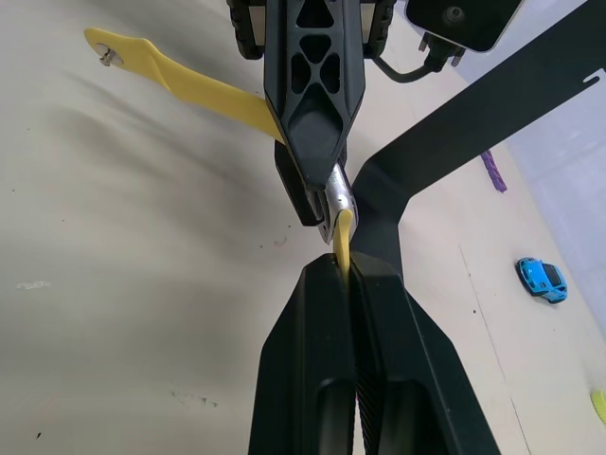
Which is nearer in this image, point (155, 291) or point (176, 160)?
point (155, 291)

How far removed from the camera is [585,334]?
508 mm

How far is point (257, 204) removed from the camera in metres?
0.21

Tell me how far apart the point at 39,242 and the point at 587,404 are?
0.49m

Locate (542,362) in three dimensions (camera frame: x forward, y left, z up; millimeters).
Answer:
(361, -234, -132)

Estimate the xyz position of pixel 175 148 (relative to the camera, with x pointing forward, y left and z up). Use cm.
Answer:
(18.7, 6.4, 3.9)

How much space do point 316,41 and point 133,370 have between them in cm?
11.9

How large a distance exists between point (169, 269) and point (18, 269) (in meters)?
0.05

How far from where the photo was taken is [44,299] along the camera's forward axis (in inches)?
4.71

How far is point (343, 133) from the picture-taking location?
0.10 metres

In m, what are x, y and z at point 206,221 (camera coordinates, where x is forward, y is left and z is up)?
(0.177, 0.045, 0.002)

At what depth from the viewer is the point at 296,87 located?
101 mm

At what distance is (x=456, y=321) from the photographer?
0.29 meters

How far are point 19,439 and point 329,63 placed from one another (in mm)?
132

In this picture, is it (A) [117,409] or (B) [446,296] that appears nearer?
(A) [117,409]

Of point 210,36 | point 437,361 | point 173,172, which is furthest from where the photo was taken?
point 210,36

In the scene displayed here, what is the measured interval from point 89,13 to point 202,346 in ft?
0.59

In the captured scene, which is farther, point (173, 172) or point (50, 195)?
point (173, 172)

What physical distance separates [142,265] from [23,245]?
0.04m

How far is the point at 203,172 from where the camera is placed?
0.627ft

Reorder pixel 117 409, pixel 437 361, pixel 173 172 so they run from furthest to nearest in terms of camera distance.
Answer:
pixel 173 172 → pixel 117 409 → pixel 437 361

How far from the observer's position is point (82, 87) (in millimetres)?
168

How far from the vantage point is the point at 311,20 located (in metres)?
0.11
